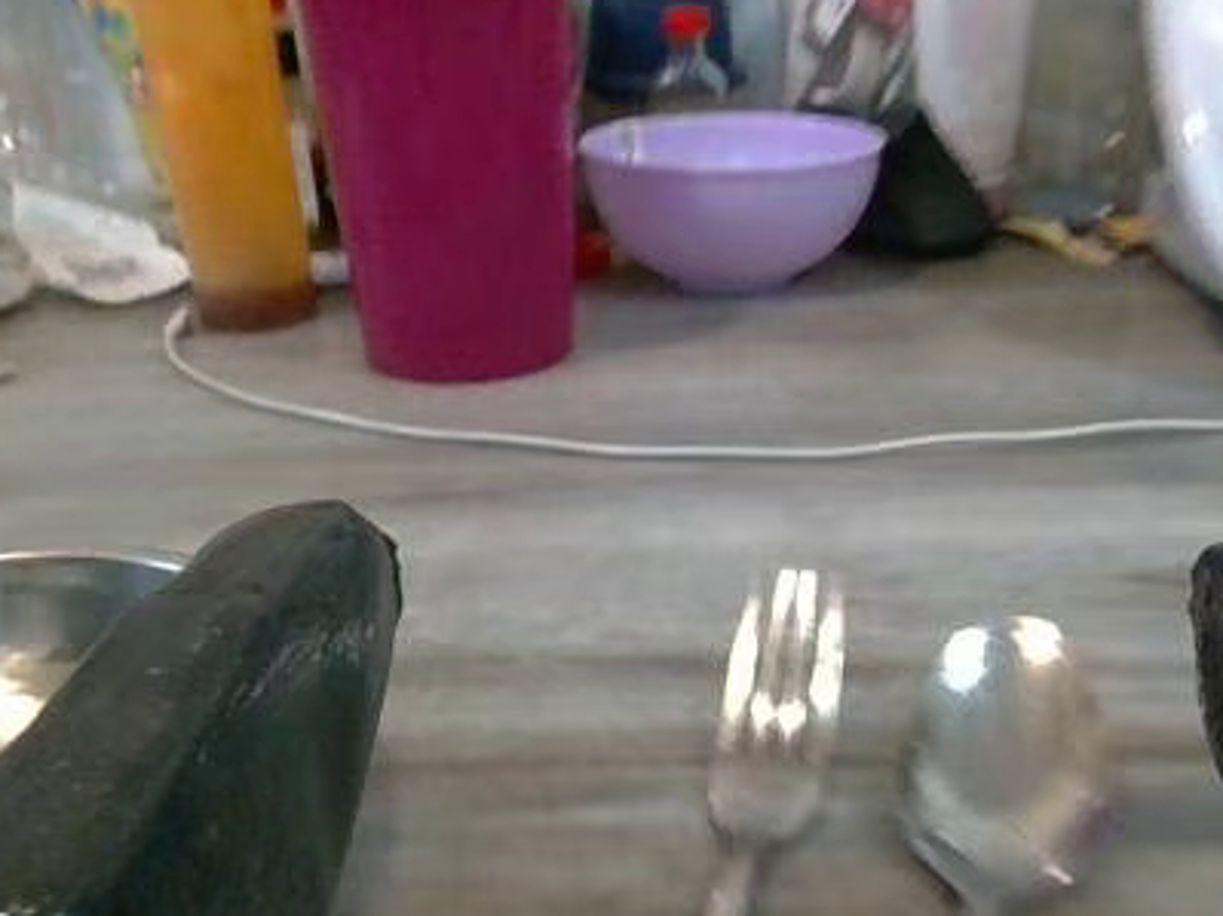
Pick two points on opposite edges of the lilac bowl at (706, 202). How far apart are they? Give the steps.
Actual span ≈ 11.9 cm
Opposite edges: (596, 202), (865, 202)
Span in the image = 865 - 596 = 269 px
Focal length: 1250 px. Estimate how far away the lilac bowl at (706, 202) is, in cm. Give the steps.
Distance = focal length * actual span / span in the image = 1250 * 11.9 / 269 = 55.3 cm
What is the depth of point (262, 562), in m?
0.083
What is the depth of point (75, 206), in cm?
64.0
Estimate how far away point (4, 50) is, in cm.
69.5
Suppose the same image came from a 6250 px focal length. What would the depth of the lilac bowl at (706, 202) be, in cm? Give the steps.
Distance = focal length * actual span / span in the image = 6250 * 11.9 / 269 = 276.5 cm
